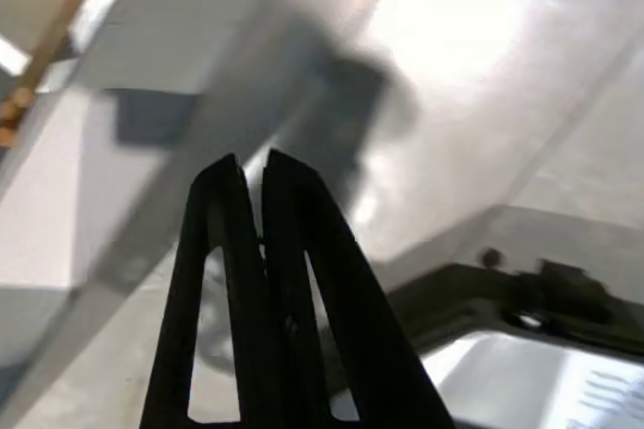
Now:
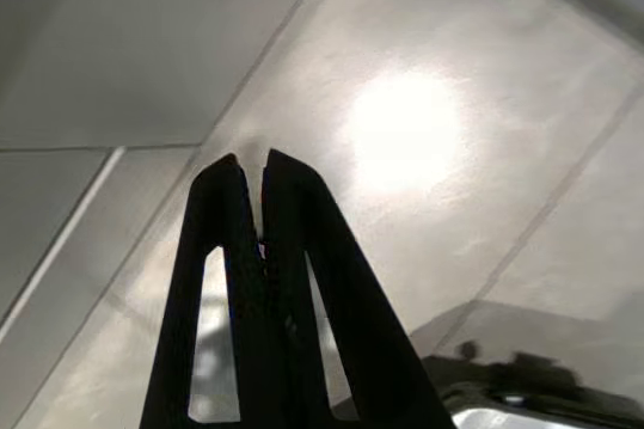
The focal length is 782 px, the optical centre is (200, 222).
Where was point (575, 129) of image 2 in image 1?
[623, 11]
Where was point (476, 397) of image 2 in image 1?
[490, 318]
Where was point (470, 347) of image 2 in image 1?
[492, 254]
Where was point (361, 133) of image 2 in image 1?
[376, 19]
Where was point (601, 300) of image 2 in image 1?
[641, 205]
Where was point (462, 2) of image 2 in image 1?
out of view
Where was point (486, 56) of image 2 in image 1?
out of view
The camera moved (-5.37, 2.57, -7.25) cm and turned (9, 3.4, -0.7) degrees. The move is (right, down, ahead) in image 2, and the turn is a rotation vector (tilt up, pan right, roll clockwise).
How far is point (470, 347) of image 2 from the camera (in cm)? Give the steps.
In image 1: (492, 254)
Lens distortion: small
Corrected for the turn = (492, 254) rotated by (-9, -3.4, 0.7) degrees = (444, 380)
Shift in y = 380 - 347 = 33 px
Pixels from centre = 380 - 222 = 158 px
Depth = (focal length × move down - pixels from centre × move ahead) / shift = (782 × 2.57 - 158 × (-7.25)) / 33 = (2009.74 - (-1145.5)) / 33 = 3155.24 / 33 = 95.6 cm
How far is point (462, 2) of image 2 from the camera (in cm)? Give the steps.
In image 1: out of view, so can't triangulate
Estimated depth ≈ 89.8 cm
